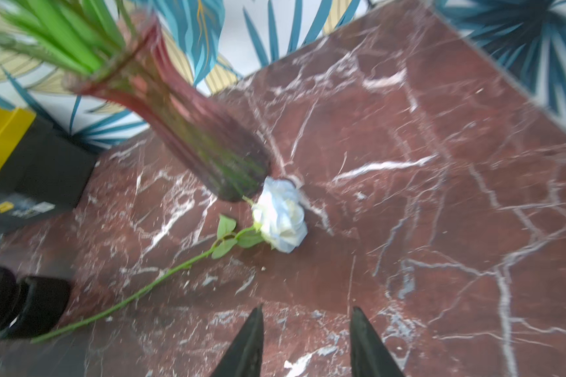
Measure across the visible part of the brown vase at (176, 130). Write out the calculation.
Physical size ≈ 20.0 cm
Endpoints: (116, 58), (236, 201)
Apparent size = √((236 − 116)² + (201 − 58)²) = 187 px
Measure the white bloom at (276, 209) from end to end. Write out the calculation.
Physical size ≈ 8.7 cm
Endpoints: (269, 177), (287, 252)
Apparent size = √((287 − 269)² + (252 − 177)²) = 77 px
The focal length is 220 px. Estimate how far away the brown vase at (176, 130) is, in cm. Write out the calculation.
Distance from the camera = focal length × physical size / apparent size = 220 × 20.0 / 187 = 23.5 cm
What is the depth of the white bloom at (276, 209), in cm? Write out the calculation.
Distance from the camera = focal length × physical size / apparent size = 220 × 8.7 / 77 = 24.9 cm
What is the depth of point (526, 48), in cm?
30.1
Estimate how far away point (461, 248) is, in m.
0.226
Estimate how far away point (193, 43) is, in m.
0.471
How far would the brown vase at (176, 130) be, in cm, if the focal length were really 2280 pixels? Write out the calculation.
Distance from the camera = focal length × physical size / apparent size = 2280 × 20.0 / 187 = 243.9 cm
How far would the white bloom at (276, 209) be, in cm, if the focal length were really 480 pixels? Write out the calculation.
Distance from the camera = focal length × physical size / apparent size = 480 × 8.7 / 77 = 54.2 cm
